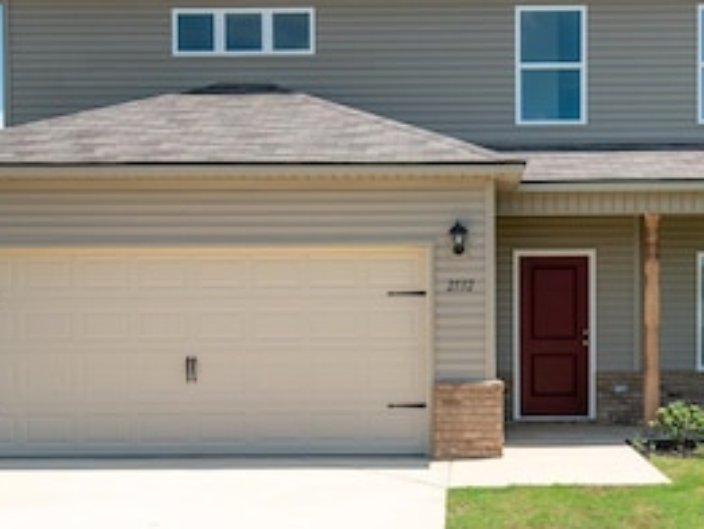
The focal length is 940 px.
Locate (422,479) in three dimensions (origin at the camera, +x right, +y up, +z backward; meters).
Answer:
(0.69, -2.11, -9.11)

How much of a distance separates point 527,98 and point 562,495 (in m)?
7.27

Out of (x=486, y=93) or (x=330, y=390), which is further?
(x=486, y=93)

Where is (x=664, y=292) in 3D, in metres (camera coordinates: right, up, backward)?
(4.44, -0.39, -13.04)

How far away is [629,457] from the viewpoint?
9.98 metres

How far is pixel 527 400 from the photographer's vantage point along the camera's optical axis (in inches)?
517

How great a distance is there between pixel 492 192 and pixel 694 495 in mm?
4100

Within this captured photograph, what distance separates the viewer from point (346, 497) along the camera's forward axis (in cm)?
825

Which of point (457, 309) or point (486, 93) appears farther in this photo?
point (486, 93)

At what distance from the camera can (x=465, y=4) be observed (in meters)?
13.8

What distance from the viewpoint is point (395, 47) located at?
45.9 feet

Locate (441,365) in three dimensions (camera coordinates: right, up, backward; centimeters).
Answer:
(100, -113, -1039)

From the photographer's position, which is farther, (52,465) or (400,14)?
(400,14)

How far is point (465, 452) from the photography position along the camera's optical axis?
10.2m

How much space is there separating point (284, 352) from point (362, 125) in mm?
3036

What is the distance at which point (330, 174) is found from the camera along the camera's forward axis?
10414 millimetres

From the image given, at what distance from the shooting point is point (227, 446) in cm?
1068

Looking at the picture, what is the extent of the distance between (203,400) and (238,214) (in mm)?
2124

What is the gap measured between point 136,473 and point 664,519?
5.40 m

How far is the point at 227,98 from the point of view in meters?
13.4

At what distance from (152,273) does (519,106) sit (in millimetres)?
5940
